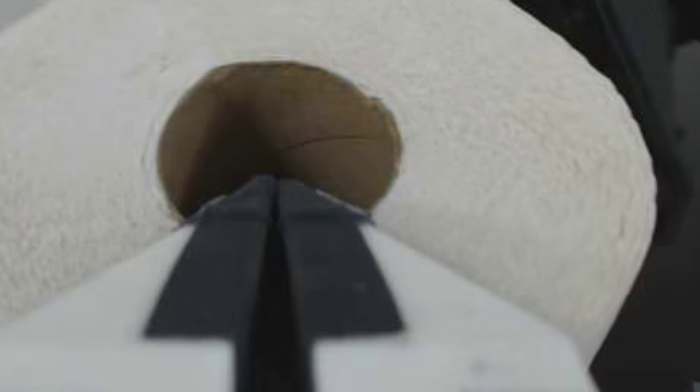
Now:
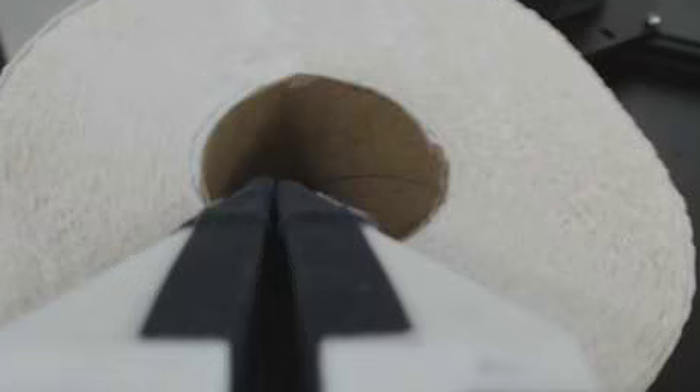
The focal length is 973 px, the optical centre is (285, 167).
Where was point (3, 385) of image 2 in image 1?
on the gripper
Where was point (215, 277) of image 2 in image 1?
on the gripper
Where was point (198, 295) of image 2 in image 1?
on the gripper
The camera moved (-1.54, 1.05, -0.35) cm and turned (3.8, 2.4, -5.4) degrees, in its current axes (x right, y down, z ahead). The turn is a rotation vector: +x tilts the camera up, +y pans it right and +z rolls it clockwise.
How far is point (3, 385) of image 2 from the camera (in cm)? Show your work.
In image 1: it moves with the camera, so can't triangulate
Depth by eye ≈ 6.6 cm
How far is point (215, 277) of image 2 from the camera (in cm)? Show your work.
In image 1: it moves with the camera, so can't triangulate
Depth by eye ≈ 8.3 cm
